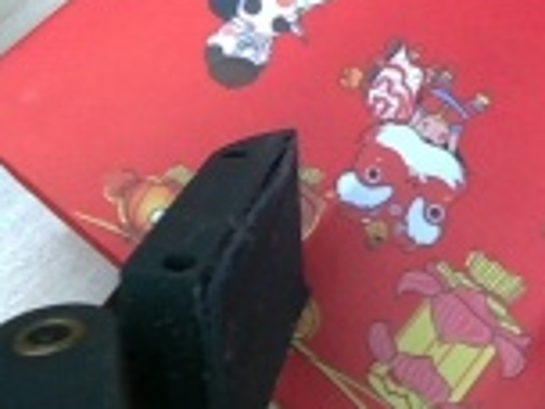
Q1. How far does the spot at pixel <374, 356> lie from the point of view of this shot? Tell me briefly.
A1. Roughly 4.2 inches.

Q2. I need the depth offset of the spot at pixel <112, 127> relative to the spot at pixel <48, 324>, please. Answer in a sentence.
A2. The spot at pixel <112, 127> is 1.8 inches farther back.

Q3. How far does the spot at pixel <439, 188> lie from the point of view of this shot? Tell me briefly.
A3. 4.4 inches from the camera.

